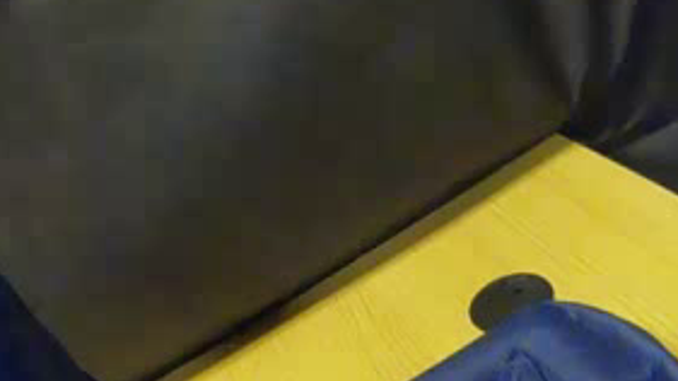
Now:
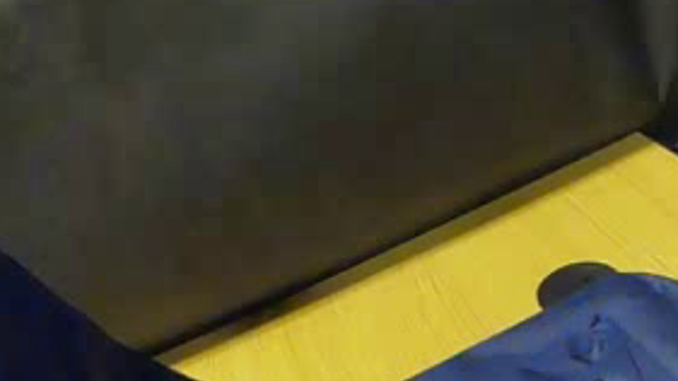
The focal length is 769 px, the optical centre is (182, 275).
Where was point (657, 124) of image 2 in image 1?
[574, 123]
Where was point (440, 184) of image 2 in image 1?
[362, 211]
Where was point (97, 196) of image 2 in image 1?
[24, 263]
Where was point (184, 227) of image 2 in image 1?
[114, 284]
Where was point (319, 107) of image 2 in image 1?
[231, 152]
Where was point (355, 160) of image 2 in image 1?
[274, 199]
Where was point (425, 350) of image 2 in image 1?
[368, 379]
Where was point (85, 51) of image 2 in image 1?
out of view
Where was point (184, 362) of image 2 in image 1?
out of view
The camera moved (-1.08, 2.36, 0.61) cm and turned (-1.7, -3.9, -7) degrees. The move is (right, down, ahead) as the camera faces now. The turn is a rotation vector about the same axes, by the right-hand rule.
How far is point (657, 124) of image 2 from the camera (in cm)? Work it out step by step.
In image 1: (574, 123)
Lens distortion: too large to triangulate
Estimated depth ~ 50.7 cm
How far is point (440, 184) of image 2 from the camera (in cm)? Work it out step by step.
In image 1: (362, 211)
Lens distortion: too large to triangulate
Estimated depth ~ 50.7 cm
